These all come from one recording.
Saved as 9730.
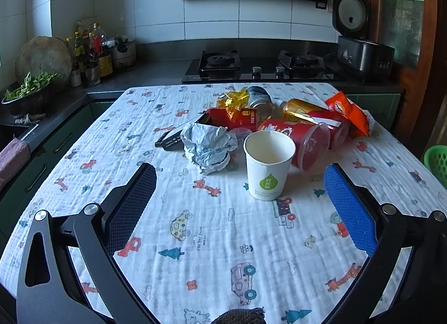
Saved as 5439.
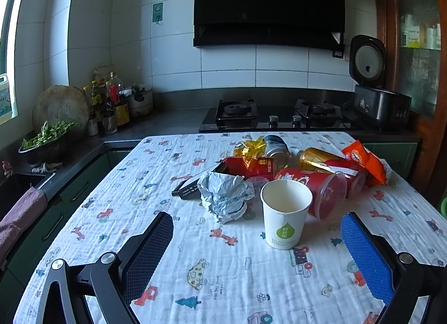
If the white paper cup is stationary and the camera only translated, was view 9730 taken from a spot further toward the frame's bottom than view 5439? Yes.
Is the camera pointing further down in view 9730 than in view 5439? Yes.
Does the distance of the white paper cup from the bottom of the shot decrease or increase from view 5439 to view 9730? Increase.
